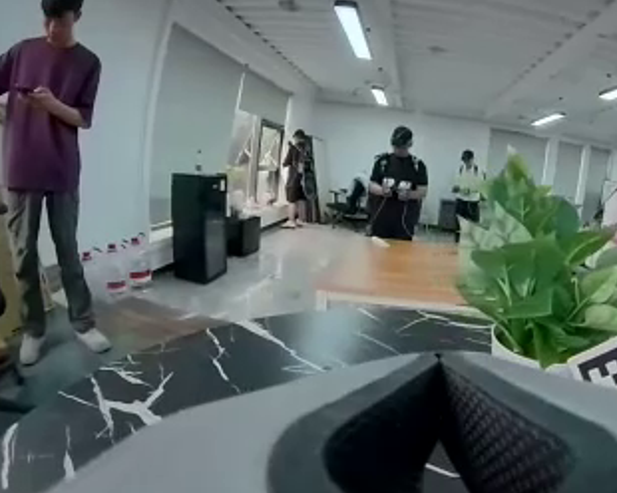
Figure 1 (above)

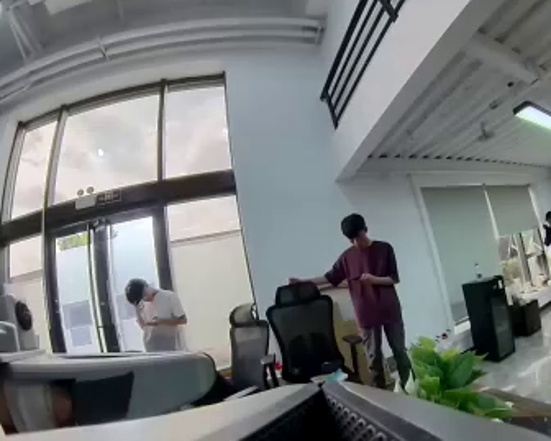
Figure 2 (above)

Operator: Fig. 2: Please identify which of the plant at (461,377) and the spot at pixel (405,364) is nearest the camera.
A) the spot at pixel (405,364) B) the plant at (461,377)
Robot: B) the plant at (461,377)
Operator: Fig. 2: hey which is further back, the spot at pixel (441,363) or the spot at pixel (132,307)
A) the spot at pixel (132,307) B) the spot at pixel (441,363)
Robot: A) the spot at pixel (132,307)
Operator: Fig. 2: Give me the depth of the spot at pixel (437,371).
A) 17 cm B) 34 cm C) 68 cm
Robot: B) 34 cm
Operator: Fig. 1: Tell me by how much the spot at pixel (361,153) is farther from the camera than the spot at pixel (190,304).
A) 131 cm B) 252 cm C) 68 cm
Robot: B) 252 cm
